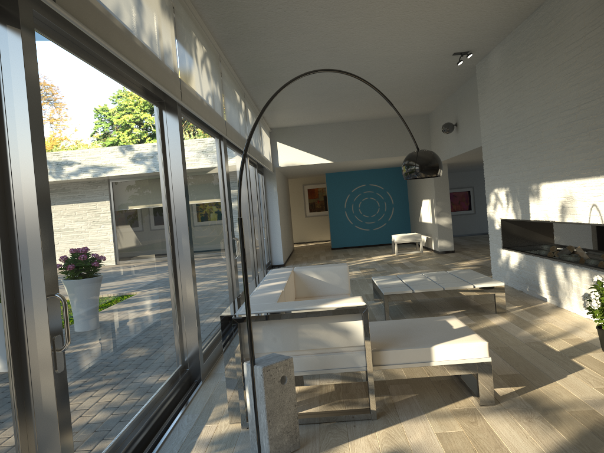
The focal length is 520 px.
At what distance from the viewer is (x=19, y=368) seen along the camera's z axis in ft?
6.58

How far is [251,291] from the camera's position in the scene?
12.8ft

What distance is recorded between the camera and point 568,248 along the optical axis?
18.5ft

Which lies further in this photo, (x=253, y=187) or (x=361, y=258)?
(x=361, y=258)

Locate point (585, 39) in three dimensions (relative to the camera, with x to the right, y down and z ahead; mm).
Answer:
(2410, -1530, 4448)

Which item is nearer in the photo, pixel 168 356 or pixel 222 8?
pixel 168 356

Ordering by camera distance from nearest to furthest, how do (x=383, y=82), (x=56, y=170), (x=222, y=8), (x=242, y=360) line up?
(x=56, y=170), (x=242, y=360), (x=222, y=8), (x=383, y=82)

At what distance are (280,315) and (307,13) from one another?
125 inches

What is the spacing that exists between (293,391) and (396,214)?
12.6 metres

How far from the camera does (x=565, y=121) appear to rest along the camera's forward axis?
4.91m

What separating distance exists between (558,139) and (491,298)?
2.02 metres

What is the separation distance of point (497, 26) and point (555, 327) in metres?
3.29

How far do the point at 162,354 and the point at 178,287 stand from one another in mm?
581

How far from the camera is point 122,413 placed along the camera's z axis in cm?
273

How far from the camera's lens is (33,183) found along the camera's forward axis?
1996mm

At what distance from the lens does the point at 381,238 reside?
14896 mm

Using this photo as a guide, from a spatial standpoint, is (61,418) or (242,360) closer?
(61,418)

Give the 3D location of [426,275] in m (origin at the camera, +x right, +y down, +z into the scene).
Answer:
(1.51, 0.67, 6.32)

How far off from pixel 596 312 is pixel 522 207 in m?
2.57

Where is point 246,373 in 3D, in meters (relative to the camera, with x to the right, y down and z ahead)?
(-0.28, 0.77, 2.62)

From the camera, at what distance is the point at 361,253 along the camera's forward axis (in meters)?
13.2

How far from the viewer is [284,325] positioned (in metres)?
3.05

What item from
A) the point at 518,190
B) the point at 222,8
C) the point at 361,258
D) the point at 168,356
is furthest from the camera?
the point at 361,258
